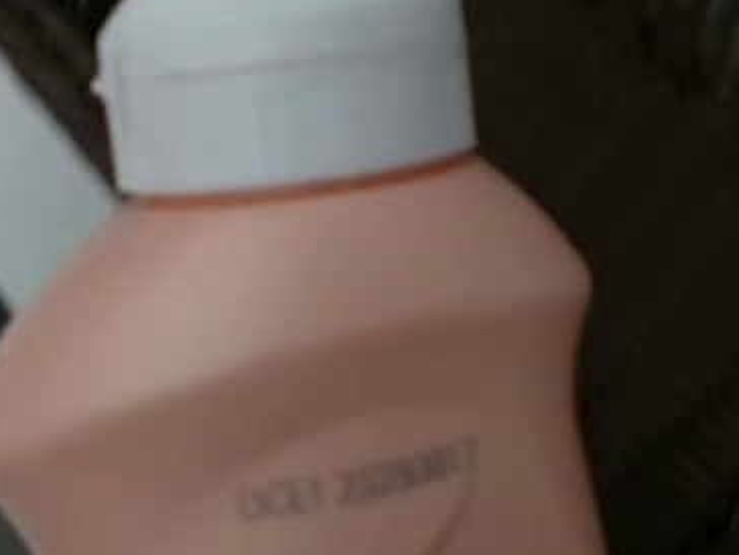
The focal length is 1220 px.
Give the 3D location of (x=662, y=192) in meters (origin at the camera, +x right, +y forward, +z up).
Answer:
(0.085, 0.365, 0.025)

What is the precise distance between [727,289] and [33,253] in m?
0.203

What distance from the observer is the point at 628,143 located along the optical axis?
0.370m

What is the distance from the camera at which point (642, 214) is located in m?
0.363

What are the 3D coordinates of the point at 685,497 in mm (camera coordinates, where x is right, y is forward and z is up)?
(85, 333, -59)

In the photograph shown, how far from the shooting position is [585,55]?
0.378 metres

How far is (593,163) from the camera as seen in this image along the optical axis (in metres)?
0.368

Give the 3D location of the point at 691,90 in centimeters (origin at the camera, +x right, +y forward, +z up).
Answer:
(9.5, 37.4, 5.5)

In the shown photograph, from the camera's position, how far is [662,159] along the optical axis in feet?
1.207

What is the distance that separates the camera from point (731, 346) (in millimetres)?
348

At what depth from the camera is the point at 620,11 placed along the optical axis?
1.244 feet

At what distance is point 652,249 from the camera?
359mm

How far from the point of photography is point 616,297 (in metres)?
0.354
